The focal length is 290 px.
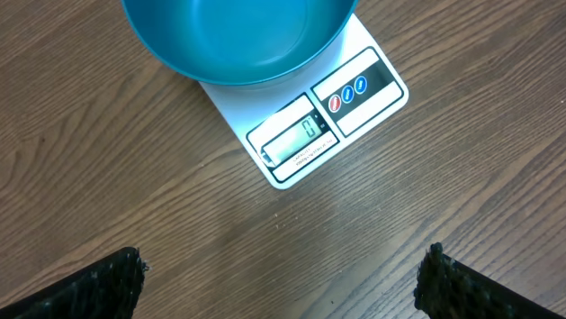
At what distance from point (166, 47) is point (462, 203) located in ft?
0.944

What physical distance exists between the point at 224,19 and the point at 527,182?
1.037 feet

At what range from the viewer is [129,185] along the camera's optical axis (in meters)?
0.294

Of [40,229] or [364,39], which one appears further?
[40,229]

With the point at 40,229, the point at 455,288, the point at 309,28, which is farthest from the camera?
the point at 40,229

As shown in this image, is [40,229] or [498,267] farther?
[40,229]

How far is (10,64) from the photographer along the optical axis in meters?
0.314

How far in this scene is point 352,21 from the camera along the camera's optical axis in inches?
10.42

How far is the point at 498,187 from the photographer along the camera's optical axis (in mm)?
268

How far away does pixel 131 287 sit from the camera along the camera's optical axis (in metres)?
0.090

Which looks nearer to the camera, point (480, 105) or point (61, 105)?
point (480, 105)

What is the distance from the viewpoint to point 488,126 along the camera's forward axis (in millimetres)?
272

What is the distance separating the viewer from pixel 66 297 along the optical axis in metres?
0.064

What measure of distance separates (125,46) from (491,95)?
1.207ft

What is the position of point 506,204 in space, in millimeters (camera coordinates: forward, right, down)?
(266, 207, 41)

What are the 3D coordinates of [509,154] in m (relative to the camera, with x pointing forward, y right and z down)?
(0.269, 0.212, -0.005)

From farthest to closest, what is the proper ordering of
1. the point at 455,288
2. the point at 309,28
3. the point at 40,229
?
the point at 40,229 > the point at 309,28 > the point at 455,288

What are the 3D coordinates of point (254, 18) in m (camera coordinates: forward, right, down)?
(0.266, -0.026, -0.128)

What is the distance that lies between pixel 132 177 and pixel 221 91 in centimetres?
12.7

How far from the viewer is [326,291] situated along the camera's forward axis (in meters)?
0.274

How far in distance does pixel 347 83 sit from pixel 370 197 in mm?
108

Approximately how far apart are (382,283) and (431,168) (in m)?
0.117

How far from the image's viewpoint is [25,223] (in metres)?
0.300
